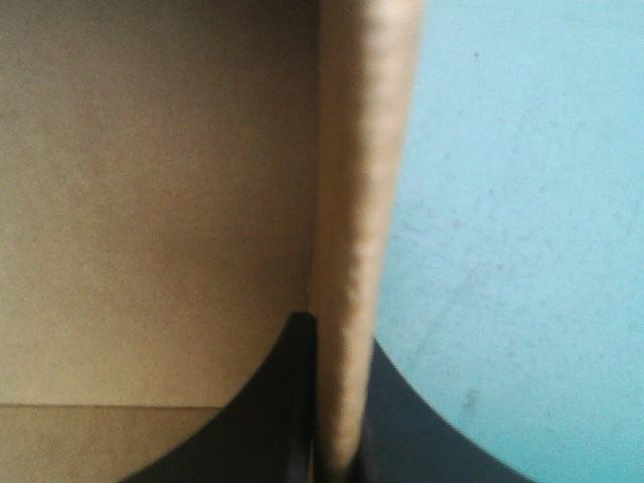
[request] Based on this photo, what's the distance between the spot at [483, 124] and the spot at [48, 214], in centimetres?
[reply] 16.8
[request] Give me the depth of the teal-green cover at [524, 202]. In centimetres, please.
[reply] 20.2
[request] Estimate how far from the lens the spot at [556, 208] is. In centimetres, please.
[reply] 20.4
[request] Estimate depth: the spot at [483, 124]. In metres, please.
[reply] 0.198
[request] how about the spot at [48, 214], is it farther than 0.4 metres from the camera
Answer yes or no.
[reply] No
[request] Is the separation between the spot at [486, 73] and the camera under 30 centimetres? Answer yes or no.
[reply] Yes
